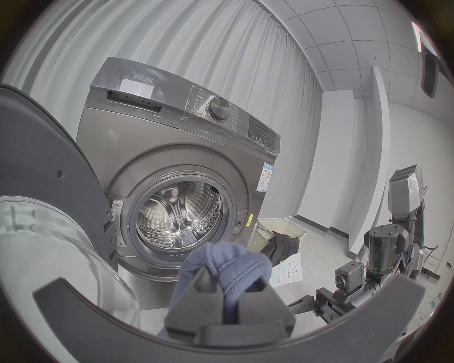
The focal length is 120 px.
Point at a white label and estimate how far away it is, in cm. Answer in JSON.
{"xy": [267, 170], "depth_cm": 45.8}
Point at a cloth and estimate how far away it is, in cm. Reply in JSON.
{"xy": [281, 247], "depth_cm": 63.0}
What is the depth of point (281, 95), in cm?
119.8
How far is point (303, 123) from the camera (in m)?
1.593
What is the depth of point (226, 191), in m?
0.382
